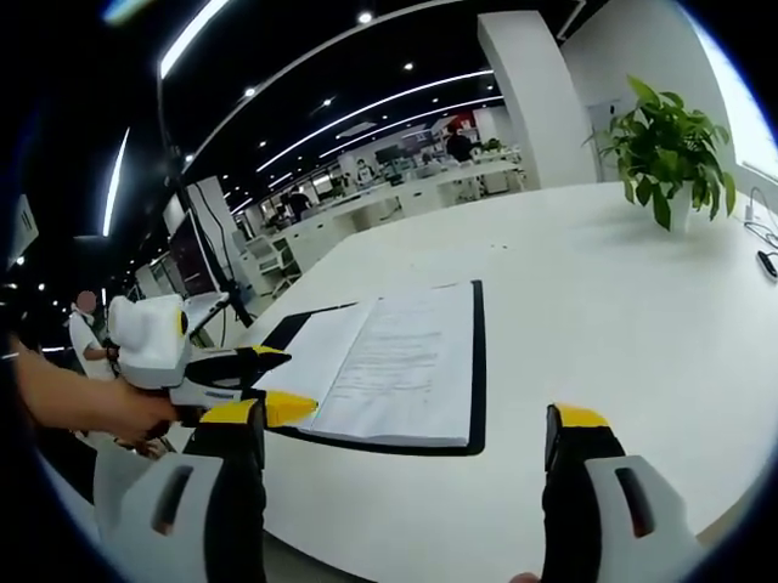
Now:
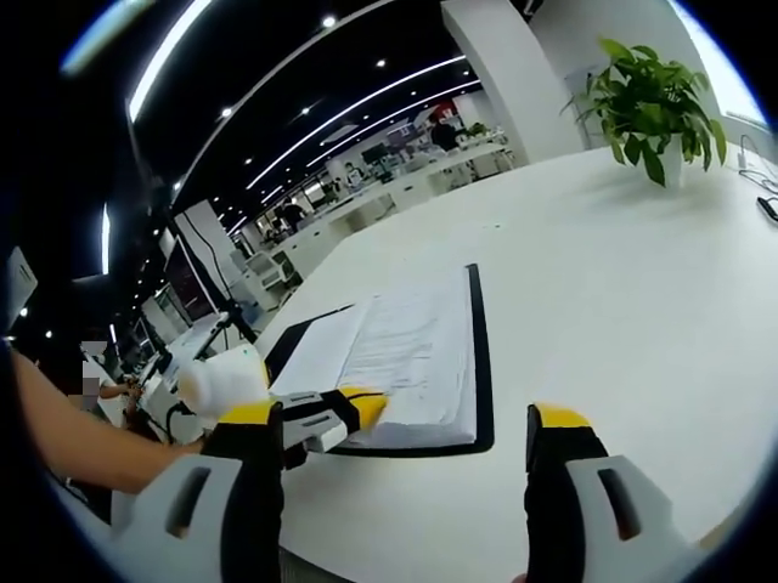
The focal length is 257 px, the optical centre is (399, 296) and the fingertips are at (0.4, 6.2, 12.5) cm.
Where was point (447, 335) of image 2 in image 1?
[450, 345]
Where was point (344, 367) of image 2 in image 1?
[344, 362]
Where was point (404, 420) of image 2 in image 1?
[402, 420]
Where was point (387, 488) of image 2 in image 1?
[381, 483]
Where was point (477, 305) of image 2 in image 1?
[478, 320]
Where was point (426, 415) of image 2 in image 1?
[425, 417]
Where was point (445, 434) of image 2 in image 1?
[441, 436]
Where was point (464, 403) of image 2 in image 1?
[461, 410]
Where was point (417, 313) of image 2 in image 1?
[421, 320]
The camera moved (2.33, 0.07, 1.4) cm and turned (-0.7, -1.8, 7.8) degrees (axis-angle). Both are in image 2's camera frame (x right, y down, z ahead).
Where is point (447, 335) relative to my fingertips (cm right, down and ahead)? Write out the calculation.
Match in image 1: (450, 345)
Lens distortion: small
Without the rotation = (450, 345) rotated by (0.7, 1.8, -7.8) degrees = (464, 334)
Disparity in x = 464 − 447 = 17 px
Pixels from centre = 464 − 399 = 65 px
Depth = (focal length × move right − pixels from centre × move ahead) / disparity = (257 × 2.33 − 65 × 1.4) / 17 = (598.81 − 91) / 17 = 507.81 / 17 = 29.9 cm
Right of the camera ≈ 5.8 cm
Down from the camera ≈ 4.6 cm
Offset = (right, down, depth) − fingertips = (5.8, 4.6, 29.9) − (0.4, 6.2, 12.5) = (5.4, -1.6, 17.4) cm
Between the fingers? no
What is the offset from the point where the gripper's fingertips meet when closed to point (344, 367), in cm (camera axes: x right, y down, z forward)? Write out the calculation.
Match in image 1: (344, 362)
Lens distortion: small
Without the rotation = (344, 362) rotated by (0.7, 1.8, -7.8) degrees = (362, 365)
Disparity in x = 362 − 344 = 18 px
Pixels from centre = 362 − 399 = -37 px
Depth = (focal length × move right − pixels from centre × move ahead) / disparity = (257 × 2.33 − (-37) × 1.4) / 18 = (598.81 − (-51.8)) / 18 = 650.61 / 18 = 36.1 cm
Right of the camera ≈ -8.0 cm
Down from the camera ≈ 10.4 cm
Offset = (right, down, depth) − fingertips = (-8.0, 10.4, 36.1) − (0.4, 6.2, 12.5) = (-8.4, 4.2, 23.6) cm
Between the fingers? no
